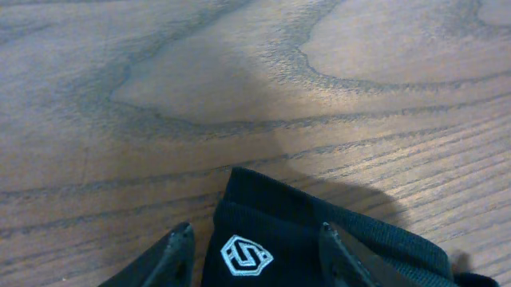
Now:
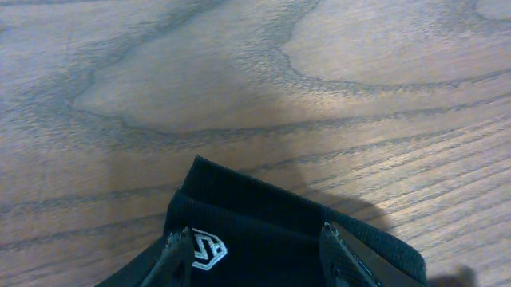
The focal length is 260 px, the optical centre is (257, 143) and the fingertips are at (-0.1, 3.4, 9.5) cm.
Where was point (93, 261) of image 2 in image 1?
[132, 238]
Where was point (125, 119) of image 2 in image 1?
[159, 110]
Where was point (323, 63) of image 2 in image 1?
[339, 62]
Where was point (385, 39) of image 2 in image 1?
[394, 41]
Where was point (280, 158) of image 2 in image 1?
[299, 148]
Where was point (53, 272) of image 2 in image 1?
[97, 247]
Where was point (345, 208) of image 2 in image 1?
[356, 194]
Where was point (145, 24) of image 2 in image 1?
[176, 23]
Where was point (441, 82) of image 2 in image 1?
[444, 82]
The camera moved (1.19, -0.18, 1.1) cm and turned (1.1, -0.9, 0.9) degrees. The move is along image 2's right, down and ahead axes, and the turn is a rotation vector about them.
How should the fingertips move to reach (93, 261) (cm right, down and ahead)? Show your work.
Same point in image 1: (132, 238)
Lens distortion: small
With the camera's turn undone = (132, 238) rotated by (-1.1, 0.9, -0.9) degrees = (138, 245)
Parallax in x = 138 − 93 = 45 px
Pixels from centre = 138 − 257 = -119 px
Depth = (focal length × move right − pixels from centre × move ahead) ÷ parallax = (260 × 1.19 − (-119) × 1.1) ÷ 45 = (309.4 − (-130.9)) ÷ 45 = 440.3 ÷ 45 = 9.8 cm
Right of the camera = (x − centre x) × depth ÷ focal length = (93 − 257) × 9.8 ÷ 260 = -6.2 cm
Down from the camera = (y − centre y) × depth ÷ focal length = (261 − 143) × 9.8 ÷ 260 = 4.4 cm
From the fingertips = (right, down, depth) − fingertips = (-6.2, 4.4, 9.8) − (-0.1, 3.4, 9.5) = (-6.1, 1.0, 0.3) cm
Between the fingers? no
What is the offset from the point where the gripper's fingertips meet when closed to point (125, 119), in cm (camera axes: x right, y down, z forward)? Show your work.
Same point in image 1: (159, 110)
Lens distortion: small
With the camera's turn undone = (159, 110) rotated by (-1.1, 0.9, -0.9) degrees = (163, 117)
Parallax in x = 163 − 125 = 38 px
Pixels from centre = 163 − 257 = -94 px
Depth = (focal length × move right − pixels from centre × move ahead) ÷ parallax = (260 × 1.19 − (-94) × 1.1) ÷ 38 = (309.4 − (-103.4)) ÷ 38 = 412.8 ÷ 38 = 10.9 cm
Right of the camera = (x − centre x) × depth ÷ focal length = (125 − 257) × 10.9 ÷ 260 = -5.5 cm
Down from the camera = (y − centre y) × depth ÷ focal length = (119 − 143) × 10.9 ÷ 260 = -1.0 cm
From the fingertips = (right, down, depth) − fingertips = (-5.5, -1.0, 10.9) − (-0.1, 3.4, 9.5) = (-5.4, -4.4, 1.4) cm
Between the fingers? no
